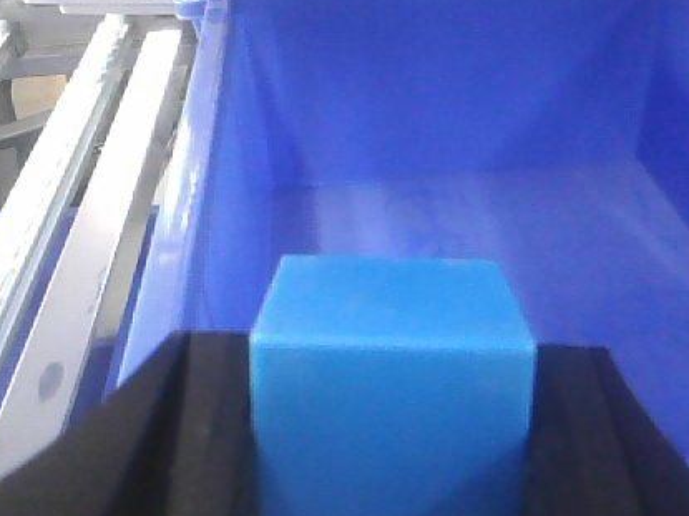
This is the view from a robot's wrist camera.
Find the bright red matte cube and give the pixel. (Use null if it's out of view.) null
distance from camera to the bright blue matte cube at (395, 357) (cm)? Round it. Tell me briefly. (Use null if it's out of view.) In camera coordinates, the bright blue matte cube at (395, 357) has a depth of 10 centimeters.
